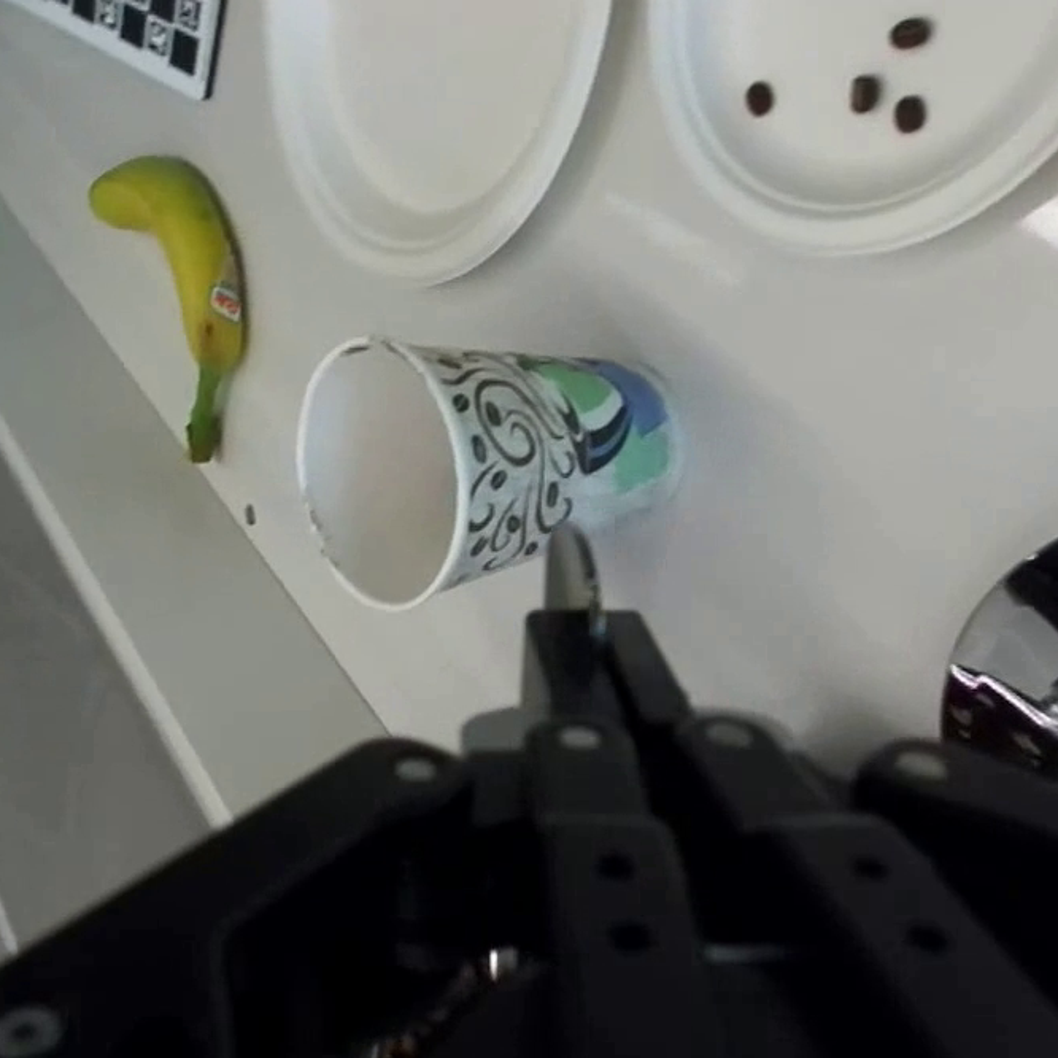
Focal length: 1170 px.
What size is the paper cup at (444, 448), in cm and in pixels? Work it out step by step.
Actual span ≈ 12.3 cm
Endpoints: (307, 503), (639, 371)
Span in the image = sqrt((639 - 307)^2 + (503 - 371)^2) = 357 px
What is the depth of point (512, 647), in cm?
49.7
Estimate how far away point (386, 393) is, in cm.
38.1
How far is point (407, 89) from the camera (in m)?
0.499
